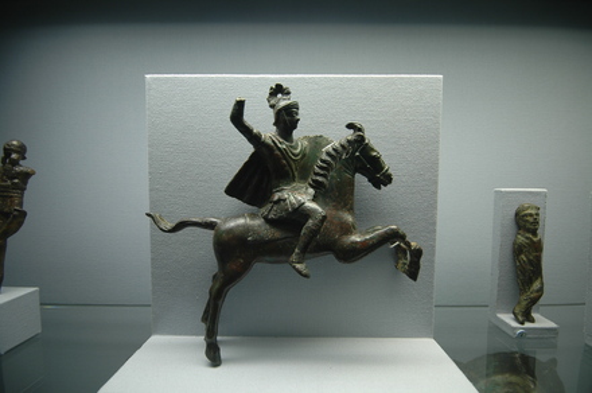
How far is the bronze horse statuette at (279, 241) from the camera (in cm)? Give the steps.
Edge pixels: (205, 344), (422, 249)
Real span: about 21.9 cm
Span in the image = sqrt((422 - 205)^2 + (344 - 249)^2) = 237 px
Focal length: about 250 px
Depth = focal length * real span / span in the image = 250 * 21.9 / 237 = 23.1 cm
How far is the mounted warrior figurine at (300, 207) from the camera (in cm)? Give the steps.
Edge pixels: (152, 223), (364, 131)
Real span: about 21.4 cm
Span in the image = sqrt((364 - 152)^2 + (223 - 131)^2) = 231 px
Depth = focal length * real span / span in the image = 250 * 21.4 / 231 = 23.2 cm
